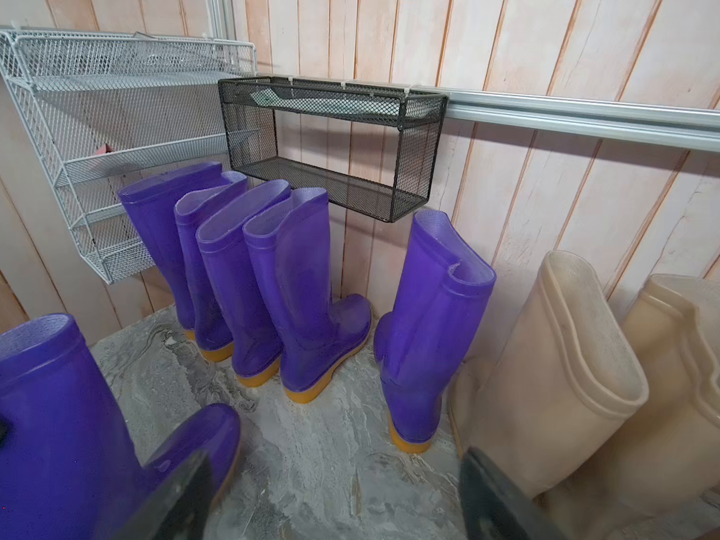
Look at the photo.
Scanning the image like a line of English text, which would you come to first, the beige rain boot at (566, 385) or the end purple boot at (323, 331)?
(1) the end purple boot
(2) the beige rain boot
1
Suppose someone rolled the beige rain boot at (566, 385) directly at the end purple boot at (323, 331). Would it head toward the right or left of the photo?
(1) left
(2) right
1
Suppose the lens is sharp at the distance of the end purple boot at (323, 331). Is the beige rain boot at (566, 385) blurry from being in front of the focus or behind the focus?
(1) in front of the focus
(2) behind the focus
1
